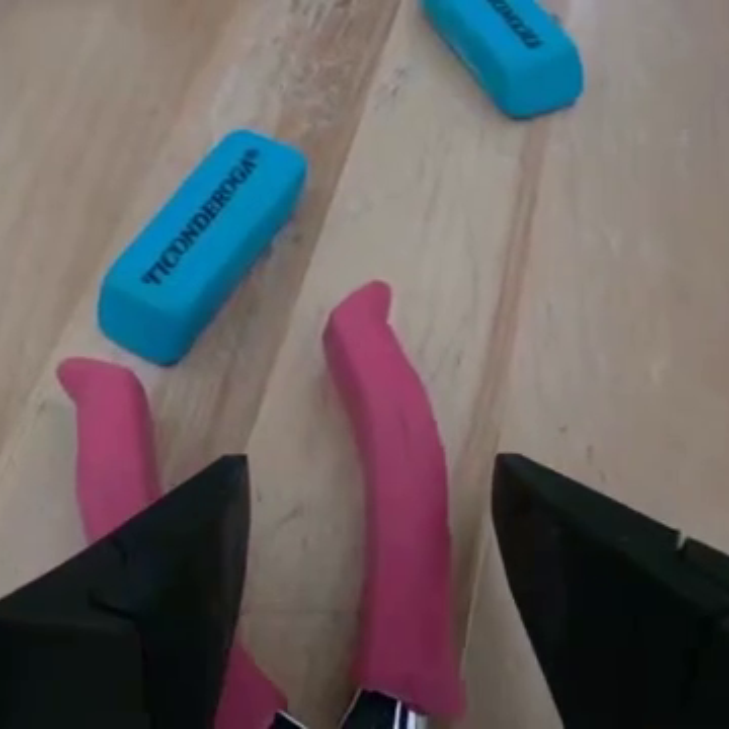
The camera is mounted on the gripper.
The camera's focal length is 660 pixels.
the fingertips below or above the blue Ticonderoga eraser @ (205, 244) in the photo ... below
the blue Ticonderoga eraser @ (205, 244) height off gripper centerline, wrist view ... 3 cm up
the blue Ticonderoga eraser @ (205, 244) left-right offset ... 3 cm to the left
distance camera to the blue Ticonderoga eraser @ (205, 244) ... 13 cm
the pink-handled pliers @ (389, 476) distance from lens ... 10 cm
